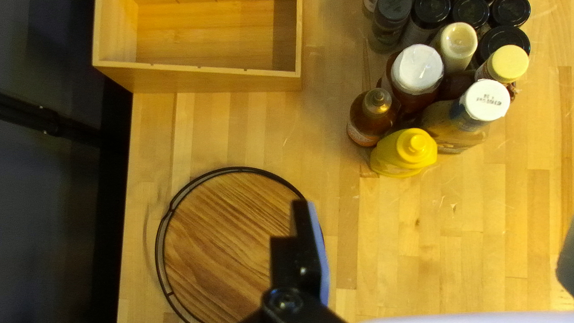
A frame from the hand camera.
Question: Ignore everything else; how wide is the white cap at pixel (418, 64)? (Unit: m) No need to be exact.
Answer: 0.05 metres

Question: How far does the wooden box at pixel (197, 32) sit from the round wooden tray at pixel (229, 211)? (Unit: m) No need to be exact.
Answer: 0.28 metres

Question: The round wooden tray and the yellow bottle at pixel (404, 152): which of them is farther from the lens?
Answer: the round wooden tray

